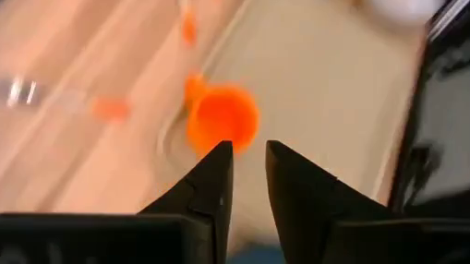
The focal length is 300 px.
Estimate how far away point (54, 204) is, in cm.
39.1
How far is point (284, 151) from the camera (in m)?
0.09
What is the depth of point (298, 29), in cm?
57.2
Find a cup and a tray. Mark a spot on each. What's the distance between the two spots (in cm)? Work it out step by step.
Cup: at (223, 113), depth ≈ 43.7 cm
Tray: at (322, 69), depth ≈ 55.9 cm
Gap across the image ≈ 20.4 cm
Depth gap = 55.9 - 43.7 = 12.2 cm
Total distance = √(gap across the image² + depth gap²) = √(20.4² + 12.2²) = 23.8 cm
